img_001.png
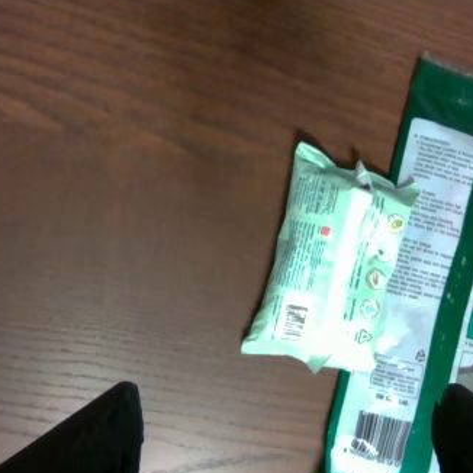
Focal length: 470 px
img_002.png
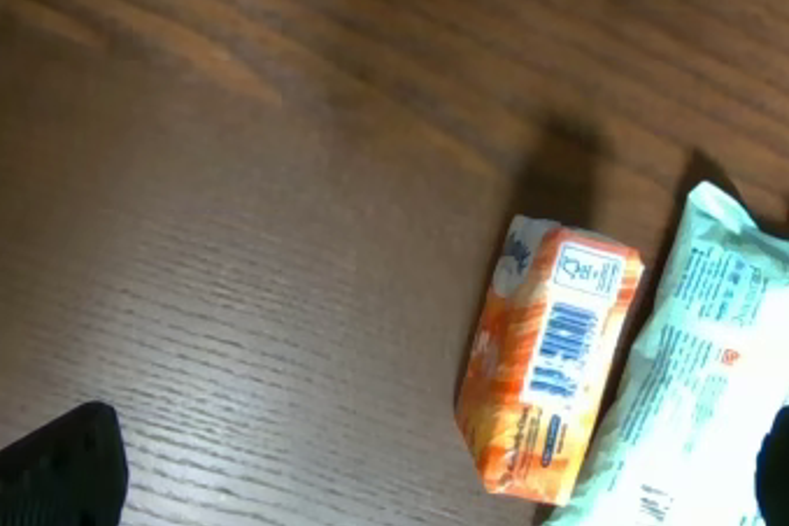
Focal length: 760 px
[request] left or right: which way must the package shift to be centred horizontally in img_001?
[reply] Left.
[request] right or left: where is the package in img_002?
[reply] Right.
